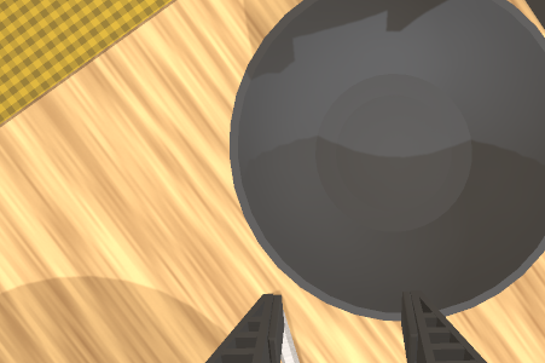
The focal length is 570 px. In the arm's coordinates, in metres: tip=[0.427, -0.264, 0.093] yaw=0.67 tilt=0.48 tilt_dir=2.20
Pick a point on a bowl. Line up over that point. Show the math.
Bowl: pixel (404, 142)
Going straight down, the gripper lands at: (339, 275)
Offset right in the image ≈ 0.030 m
Offset up in the image ≈ 0.052 m
Image right, in the arm's axes = (cos(yaw), sin(yaw)) = (cos(0.67), sin(0.67)) = (0.784, 0.621)
Image up, in the arm's axes = (-sin(yaw), cos(yaw)) = (-0.621, 0.784)
Move = offset right · image right + offset up · image up = 0.030 · (0.784, 0.621) + 0.052 · (-0.621, 0.784) = (-0.009, 0.059) m
Goal = tip + move = (0.427, -0.264) + (-0.009, 0.059) = (0.418, -0.205) m
Length of the move = √((-0.009)² + 0.059²) = 0.060 m
Already lined up (within 0.02 m)? 0.060 ≥ 0.02, so no
